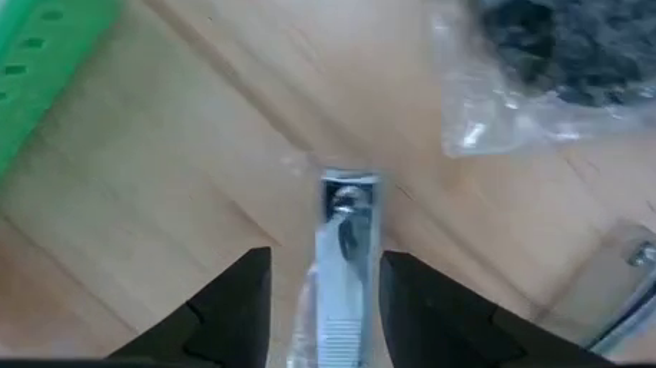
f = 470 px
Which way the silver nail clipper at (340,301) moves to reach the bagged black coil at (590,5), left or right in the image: right.
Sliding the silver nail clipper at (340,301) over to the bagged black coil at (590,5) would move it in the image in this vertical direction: up.
